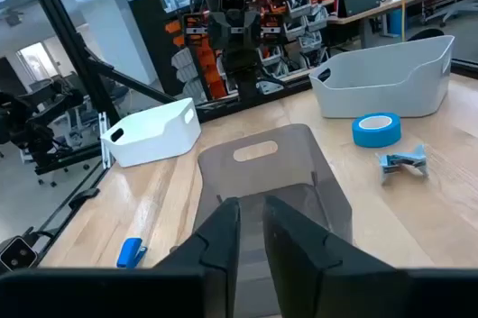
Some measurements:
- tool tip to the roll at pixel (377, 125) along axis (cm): 30.4
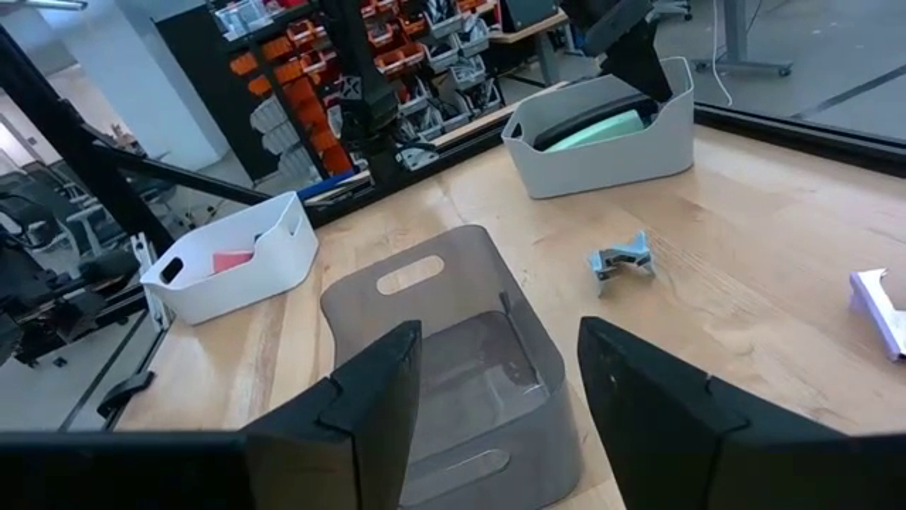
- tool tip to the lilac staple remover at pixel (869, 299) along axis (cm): 13.2
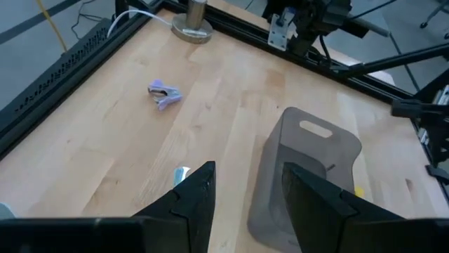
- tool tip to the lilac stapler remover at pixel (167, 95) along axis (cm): 28.3
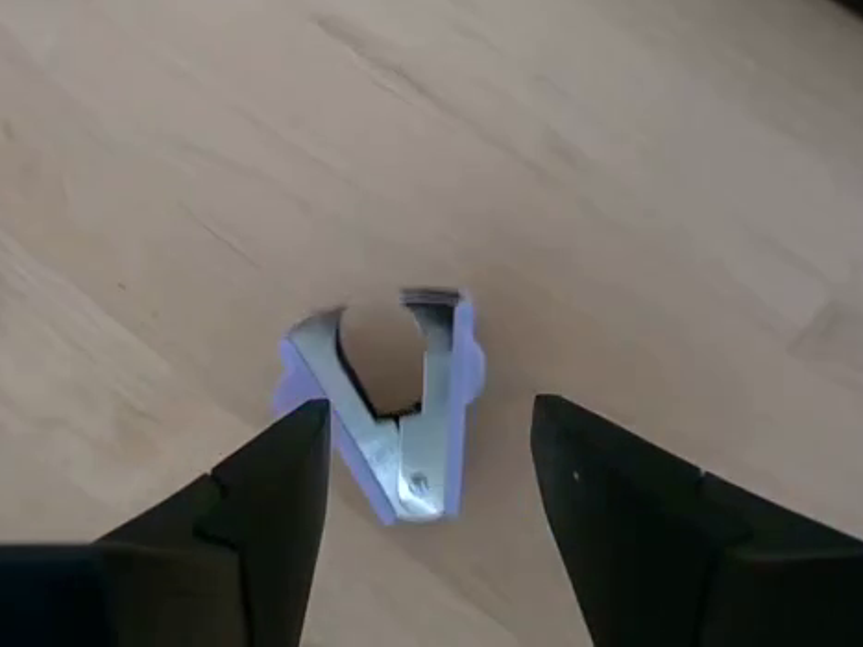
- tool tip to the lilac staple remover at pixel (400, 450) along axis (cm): 1.8
